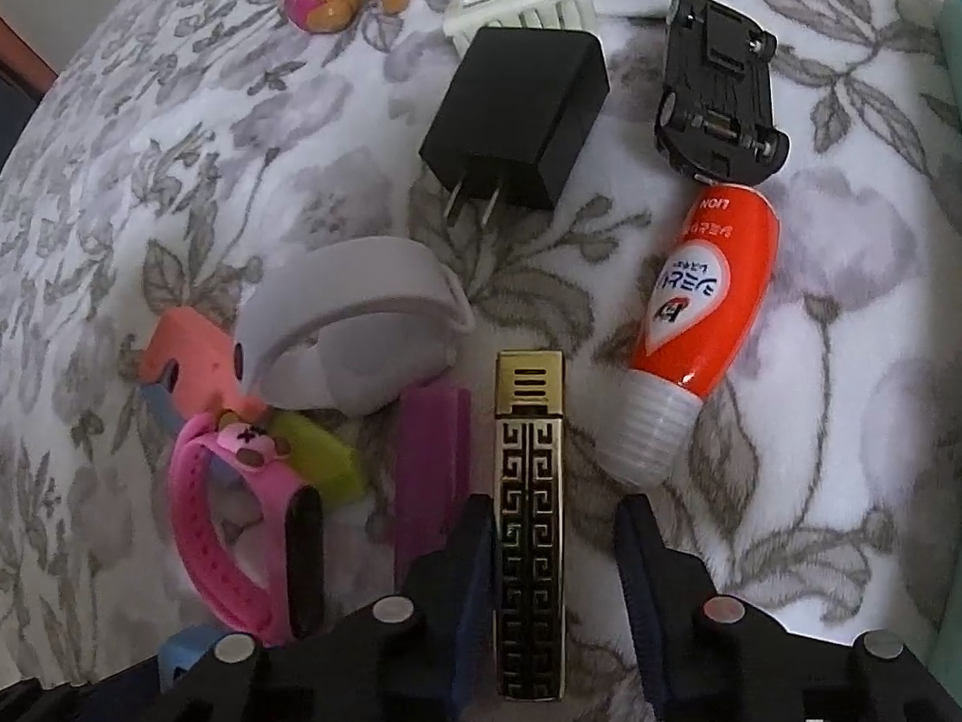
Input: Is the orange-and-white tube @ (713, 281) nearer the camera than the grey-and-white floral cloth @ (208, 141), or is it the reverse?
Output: The orange-and-white tube.
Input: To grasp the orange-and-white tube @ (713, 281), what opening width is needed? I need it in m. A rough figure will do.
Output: ~0.02 meters.
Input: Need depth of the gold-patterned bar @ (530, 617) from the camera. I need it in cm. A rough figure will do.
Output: ~11 centimeters.
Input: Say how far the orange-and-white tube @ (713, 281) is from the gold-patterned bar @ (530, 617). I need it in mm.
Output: ~87 millimeters.
